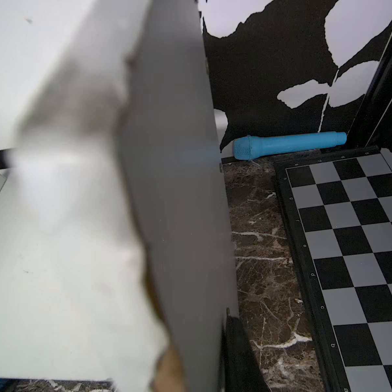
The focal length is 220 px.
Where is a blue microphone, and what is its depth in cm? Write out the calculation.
Location: (289, 145)
Edges: (232, 148), (344, 143)
Apparent size = √((344 − 232)² + (148 − 143)²) = 112 px
Physical size ≈ 23.6 cm
Depth = focal length × physical size / apparent size = 220 × 23.6 / 112 = 46.4 cm
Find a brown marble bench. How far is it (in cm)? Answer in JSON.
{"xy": [262, 258], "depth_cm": 37.0}
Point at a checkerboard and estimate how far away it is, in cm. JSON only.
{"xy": [384, 254], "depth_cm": 30.1}
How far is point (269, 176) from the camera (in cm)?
44.7
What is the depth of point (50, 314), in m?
0.13
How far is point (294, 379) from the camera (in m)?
0.29
